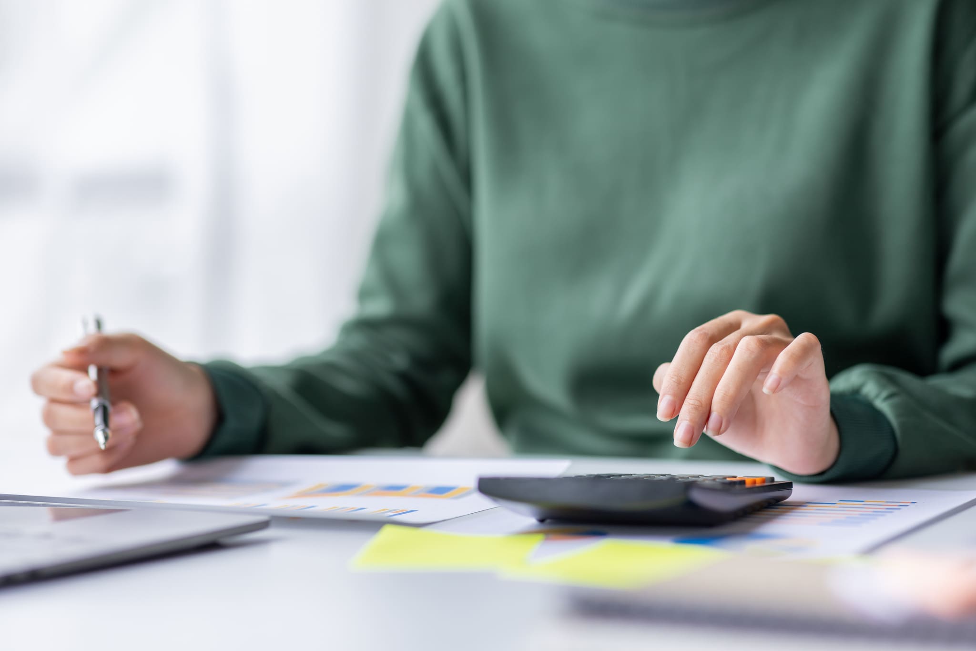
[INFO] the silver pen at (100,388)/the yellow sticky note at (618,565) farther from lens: silver pen
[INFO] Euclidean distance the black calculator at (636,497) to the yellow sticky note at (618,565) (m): 0.062
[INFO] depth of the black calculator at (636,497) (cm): 63.2
